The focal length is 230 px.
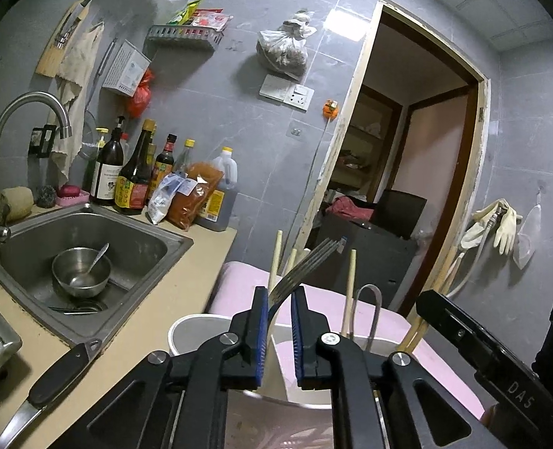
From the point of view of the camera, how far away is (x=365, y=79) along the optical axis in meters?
1.81

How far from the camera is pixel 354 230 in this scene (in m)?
1.25

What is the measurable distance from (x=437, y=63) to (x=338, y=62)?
131.7 centimetres

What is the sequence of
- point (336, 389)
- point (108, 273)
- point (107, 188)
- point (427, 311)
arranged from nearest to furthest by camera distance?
point (336, 389), point (427, 311), point (108, 273), point (107, 188)

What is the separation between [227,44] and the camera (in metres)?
0.65

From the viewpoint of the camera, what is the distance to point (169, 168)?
69.1 cm

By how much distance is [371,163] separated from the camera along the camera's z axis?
2085 mm

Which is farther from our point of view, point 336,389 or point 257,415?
point 257,415

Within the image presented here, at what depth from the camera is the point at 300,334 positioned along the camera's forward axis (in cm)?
8.7

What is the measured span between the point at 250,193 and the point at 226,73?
447mm

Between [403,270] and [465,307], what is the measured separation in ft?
1.84

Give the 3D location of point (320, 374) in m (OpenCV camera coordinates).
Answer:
(0.015, 0.050, 0.065)

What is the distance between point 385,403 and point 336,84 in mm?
885

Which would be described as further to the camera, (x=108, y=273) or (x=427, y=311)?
(x=108, y=273)

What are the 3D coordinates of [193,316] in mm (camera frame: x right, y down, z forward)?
(-52, 57, 132)

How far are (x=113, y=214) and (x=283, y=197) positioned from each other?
0.54 meters

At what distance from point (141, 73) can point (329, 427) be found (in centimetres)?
88.7

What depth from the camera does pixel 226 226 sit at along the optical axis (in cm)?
73.9

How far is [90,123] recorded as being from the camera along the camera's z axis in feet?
1.59

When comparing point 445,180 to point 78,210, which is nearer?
point 78,210

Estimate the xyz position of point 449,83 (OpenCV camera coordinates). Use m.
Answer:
(1.339, -1.114, 1.188)

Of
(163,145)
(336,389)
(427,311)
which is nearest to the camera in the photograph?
(336,389)

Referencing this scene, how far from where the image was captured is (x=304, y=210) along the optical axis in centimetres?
81.2
